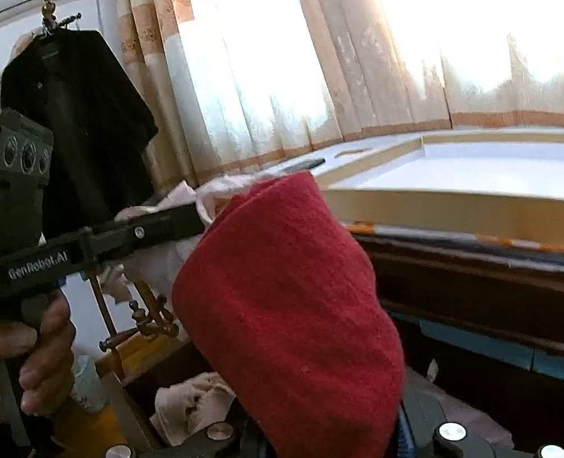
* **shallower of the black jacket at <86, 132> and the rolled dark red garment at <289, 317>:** rolled dark red garment
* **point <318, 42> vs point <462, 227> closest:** point <462, 227>
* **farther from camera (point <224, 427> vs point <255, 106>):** point <255, 106>
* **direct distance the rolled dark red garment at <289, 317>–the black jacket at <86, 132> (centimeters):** 133
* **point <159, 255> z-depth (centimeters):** 22
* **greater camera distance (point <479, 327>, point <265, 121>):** point <265, 121>
